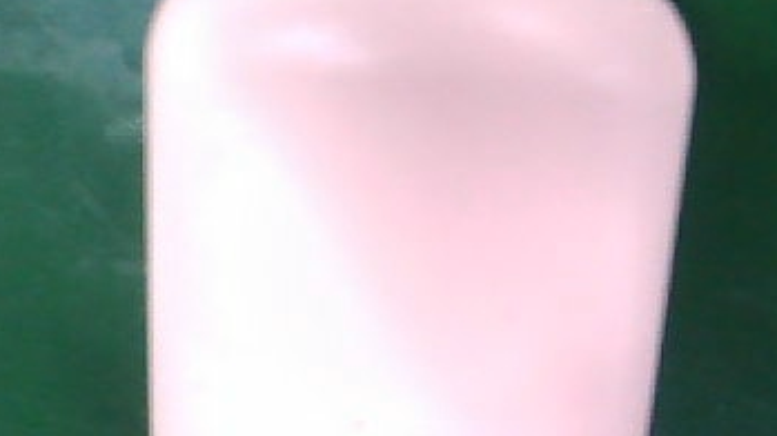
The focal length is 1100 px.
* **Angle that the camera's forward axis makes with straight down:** 19°
